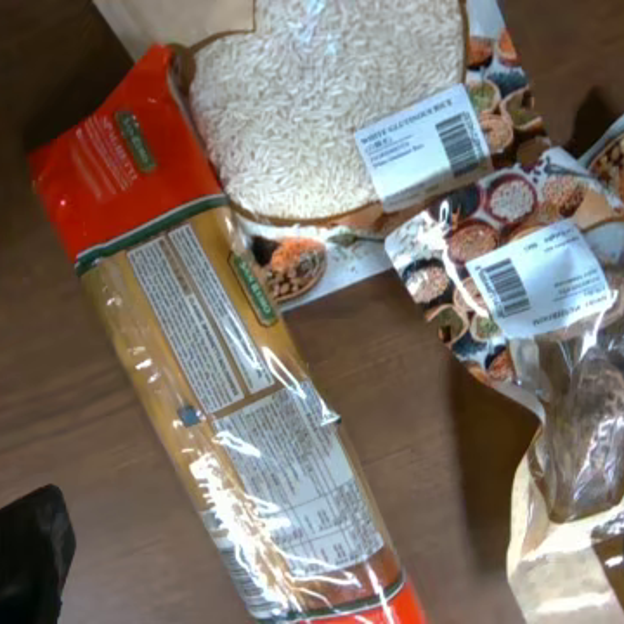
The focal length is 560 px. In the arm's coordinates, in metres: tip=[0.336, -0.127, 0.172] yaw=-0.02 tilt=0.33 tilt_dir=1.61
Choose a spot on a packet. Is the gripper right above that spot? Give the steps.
Packet: pixel (245, 423)
Spot straight below the gripper: (359, 343)
Offset right in the image ~ -0.047 m
Offset up in the image ~ -0.027 m
Image right, in the arm's axes = (cos(yaw), sin(yaw)) = (cos(-0.02), sin(-0.02)) = (1.000, -0.020)
Image up, in the arm's axes = (-sin(yaw), cos(yaw)) = (0.020, 1.000)
Move = offset right * image right + offset up * image up = -0.047 * (1.000, -0.020) + (-0.027) * (0.020, 1.000) = (-0.048, -0.026) m
Goal = tip + move = (0.336, -0.127) + (-0.048, -0.026) = (0.288, -0.153) m
Distance to move = sqrt((-0.048)**2 + (-0.026)**2) = 0.055 m
Lined up (within 0.02 m)? 0.055 >= 0.02, so no
